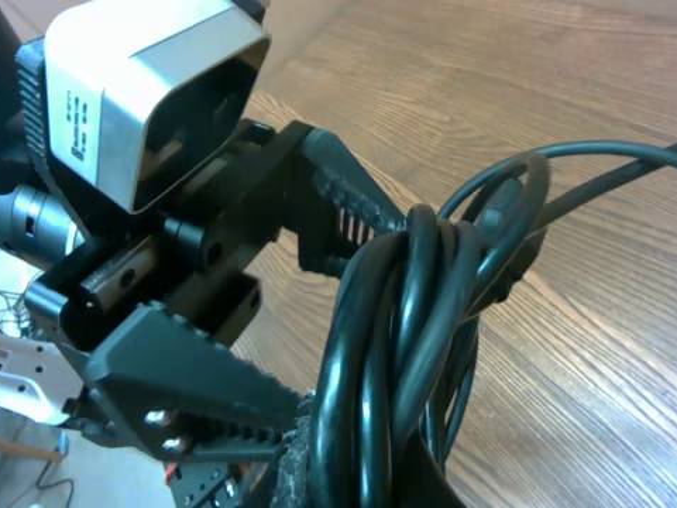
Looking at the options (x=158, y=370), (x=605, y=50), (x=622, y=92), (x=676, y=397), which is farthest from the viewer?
(x=605, y=50)

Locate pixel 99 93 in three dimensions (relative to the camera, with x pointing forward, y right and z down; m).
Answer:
(0.096, -0.049, -0.033)

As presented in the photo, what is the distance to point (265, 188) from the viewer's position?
0.529 ft

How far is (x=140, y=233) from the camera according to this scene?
141mm

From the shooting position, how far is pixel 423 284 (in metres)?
0.076

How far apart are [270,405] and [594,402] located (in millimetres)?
352

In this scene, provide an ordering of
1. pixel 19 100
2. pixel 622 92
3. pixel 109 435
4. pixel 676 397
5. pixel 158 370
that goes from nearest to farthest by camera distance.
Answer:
pixel 158 370, pixel 19 100, pixel 676 397, pixel 109 435, pixel 622 92

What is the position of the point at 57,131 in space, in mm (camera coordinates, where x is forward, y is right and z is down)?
(112, -67, -29)

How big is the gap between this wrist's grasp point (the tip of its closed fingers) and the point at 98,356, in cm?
6.6

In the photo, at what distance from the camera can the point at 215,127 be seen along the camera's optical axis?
0.125m

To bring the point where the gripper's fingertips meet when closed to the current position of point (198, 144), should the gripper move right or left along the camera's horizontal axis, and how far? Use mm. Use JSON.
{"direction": "left", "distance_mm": 43}

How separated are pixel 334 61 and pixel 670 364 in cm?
74.8

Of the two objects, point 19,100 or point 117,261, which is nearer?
point 117,261

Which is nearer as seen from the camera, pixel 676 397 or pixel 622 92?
pixel 676 397

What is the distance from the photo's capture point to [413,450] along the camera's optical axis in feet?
0.225

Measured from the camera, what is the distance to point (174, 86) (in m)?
0.091

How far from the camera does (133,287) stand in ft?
0.454

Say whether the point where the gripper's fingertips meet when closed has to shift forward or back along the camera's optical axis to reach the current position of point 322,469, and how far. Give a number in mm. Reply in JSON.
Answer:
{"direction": "back", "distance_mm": 32}

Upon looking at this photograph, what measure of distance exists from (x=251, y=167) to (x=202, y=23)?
6.5 cm

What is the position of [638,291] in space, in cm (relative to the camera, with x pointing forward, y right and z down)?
(39.6, 27.2, 3.4)

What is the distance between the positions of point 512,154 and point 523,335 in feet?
0.778

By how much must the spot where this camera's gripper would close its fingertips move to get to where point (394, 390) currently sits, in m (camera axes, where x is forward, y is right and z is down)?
(-0.025, 0.002, -0.013)

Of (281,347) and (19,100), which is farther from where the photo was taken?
(281,347)

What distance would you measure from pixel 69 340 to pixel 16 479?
2244 mm

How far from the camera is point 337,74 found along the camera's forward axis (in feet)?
2.768

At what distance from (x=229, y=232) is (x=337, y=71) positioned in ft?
2.531

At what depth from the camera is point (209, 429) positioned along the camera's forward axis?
5.67 inches
